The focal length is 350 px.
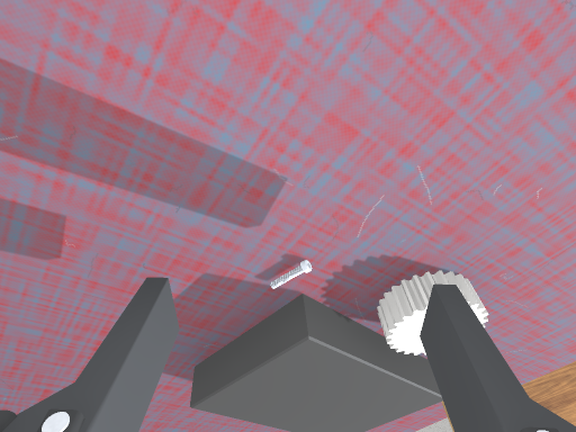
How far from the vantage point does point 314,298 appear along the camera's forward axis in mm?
150

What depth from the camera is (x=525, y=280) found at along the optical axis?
0.155m

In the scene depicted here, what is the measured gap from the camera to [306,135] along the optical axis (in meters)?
0.098

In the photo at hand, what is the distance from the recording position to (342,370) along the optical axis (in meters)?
0.152

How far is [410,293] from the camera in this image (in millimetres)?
142

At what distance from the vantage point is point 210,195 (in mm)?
109

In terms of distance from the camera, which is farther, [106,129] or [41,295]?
[41,295]

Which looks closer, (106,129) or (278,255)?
(106,129)

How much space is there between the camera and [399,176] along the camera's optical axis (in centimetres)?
11.0

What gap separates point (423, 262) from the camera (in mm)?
140

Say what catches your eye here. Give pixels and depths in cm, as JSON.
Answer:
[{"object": "bolt", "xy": [303, 267], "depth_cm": 13.0}, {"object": "box", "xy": [313, 375], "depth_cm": 15.2}, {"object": "gear", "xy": [412, 305], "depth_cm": 13.8}]

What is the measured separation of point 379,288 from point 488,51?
9.6cm

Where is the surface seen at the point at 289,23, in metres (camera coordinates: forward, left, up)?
(0.079, 0.000, 0.044)

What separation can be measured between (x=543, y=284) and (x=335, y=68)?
0.143 metres

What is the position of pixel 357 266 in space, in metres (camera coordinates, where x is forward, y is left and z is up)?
(0.138, -0.027, -0.020)

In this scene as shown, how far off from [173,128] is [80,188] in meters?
0.036

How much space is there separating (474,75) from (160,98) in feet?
0.265
